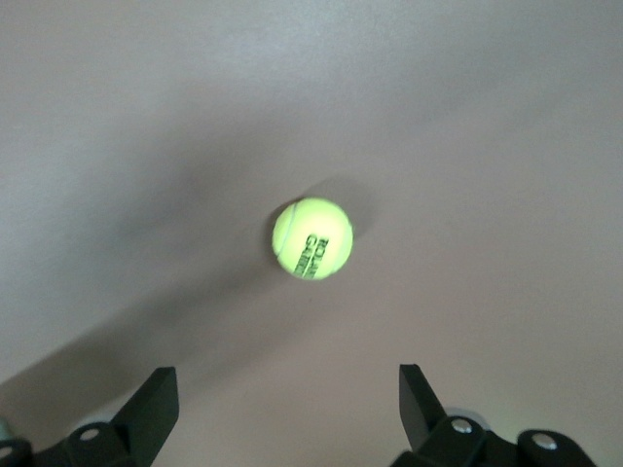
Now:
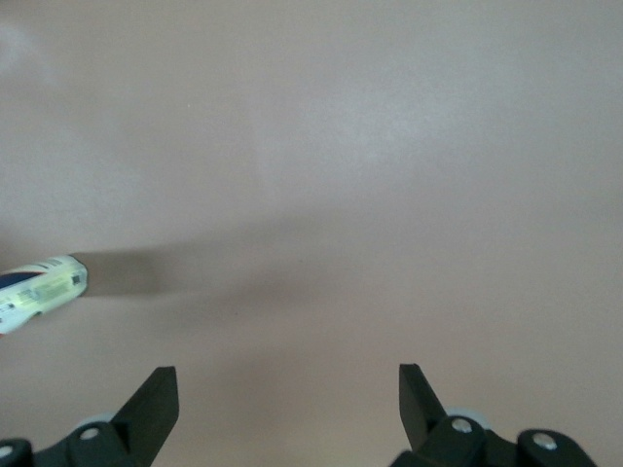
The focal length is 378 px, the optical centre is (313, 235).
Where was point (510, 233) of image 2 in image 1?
[601, 158]
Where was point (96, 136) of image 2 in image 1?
out of view
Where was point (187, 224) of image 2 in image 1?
[120, 312]
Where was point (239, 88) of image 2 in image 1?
[98, 66]
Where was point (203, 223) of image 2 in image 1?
[144, 302]
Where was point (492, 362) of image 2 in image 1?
[592, 326]
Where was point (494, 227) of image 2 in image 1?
[578, 156]
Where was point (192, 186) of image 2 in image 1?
[99, 258]
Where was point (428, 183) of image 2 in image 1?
[470, 124]
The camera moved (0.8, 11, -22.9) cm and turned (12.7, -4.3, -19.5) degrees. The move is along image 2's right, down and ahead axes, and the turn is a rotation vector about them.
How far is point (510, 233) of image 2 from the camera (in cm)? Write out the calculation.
Match in image 1: (601, 158)
Lens distortion: small
Corrected for the turn = (601, 158) rotated by (-12.7, 4.3, 19.5) degrees = (647, 351)
Disparity in x = 647 - 510 = 137 px
Pixels from centre = 647 - 313 = 334 px
Depth = (focal length * move right - pixels from centre * move ahead) / disparity = (378 * 0.8 - 334 * (-22.9)) / 137 = (302.4 - (-7648.6)) / 137 = 7951 / 137 = 58.0 cm
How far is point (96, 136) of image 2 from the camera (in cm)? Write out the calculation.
Match in image 1: out of view, so can't triangulate
Depth: about 57.1 cm
